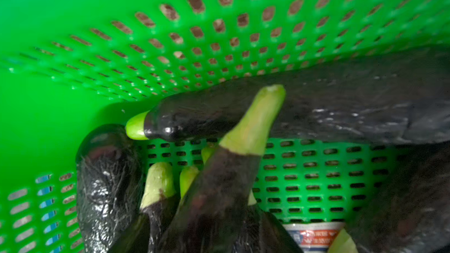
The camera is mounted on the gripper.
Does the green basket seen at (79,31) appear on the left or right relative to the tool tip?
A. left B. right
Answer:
A. left
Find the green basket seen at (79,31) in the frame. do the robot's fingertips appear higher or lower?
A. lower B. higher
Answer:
A. lower
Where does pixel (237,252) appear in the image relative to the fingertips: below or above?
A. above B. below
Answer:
B. below
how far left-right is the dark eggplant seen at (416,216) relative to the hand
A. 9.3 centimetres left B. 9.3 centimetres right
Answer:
B. 9.3 centimetres right
